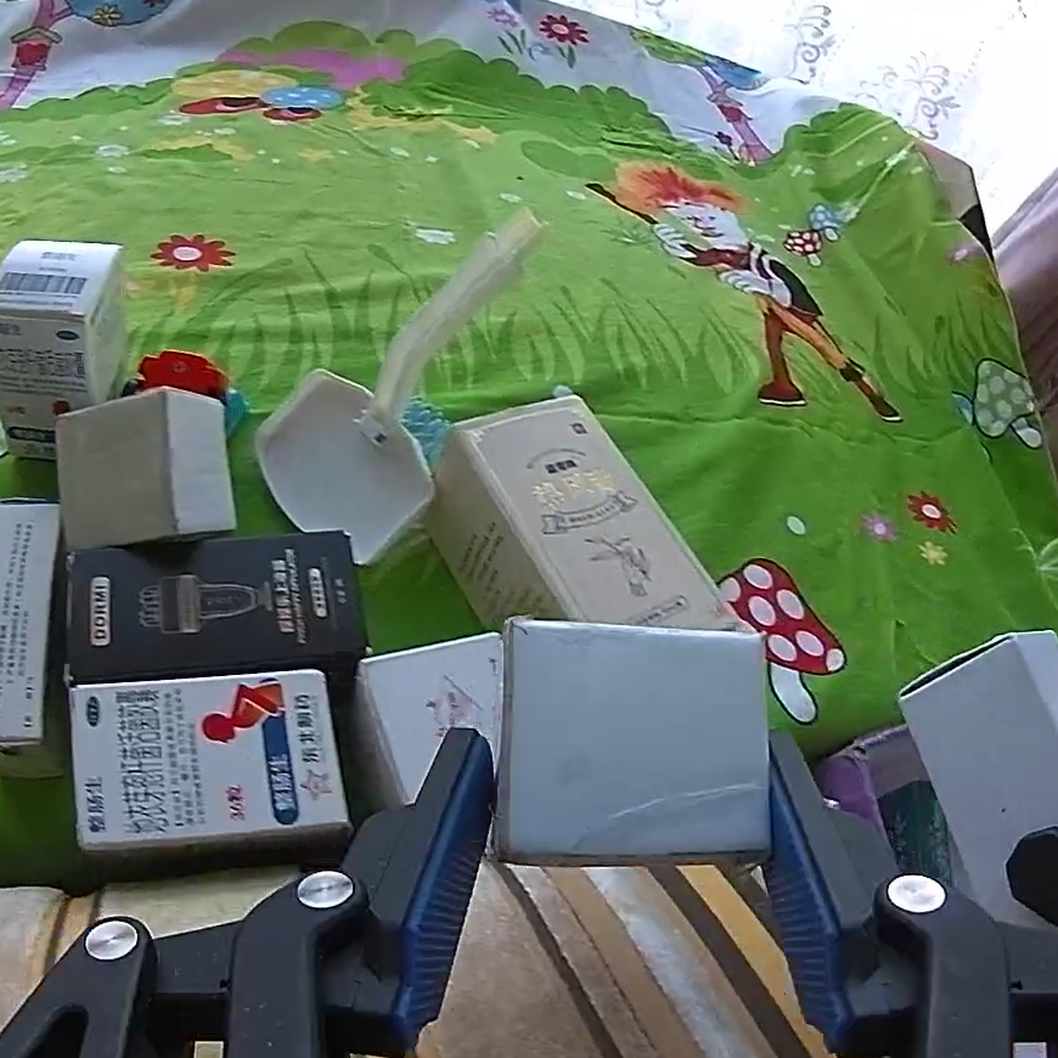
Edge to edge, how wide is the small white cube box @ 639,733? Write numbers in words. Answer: four centimetres
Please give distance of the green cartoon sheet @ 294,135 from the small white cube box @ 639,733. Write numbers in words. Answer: forty-four centimetres
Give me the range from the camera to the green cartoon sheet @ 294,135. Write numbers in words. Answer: thirty-seven centimetres
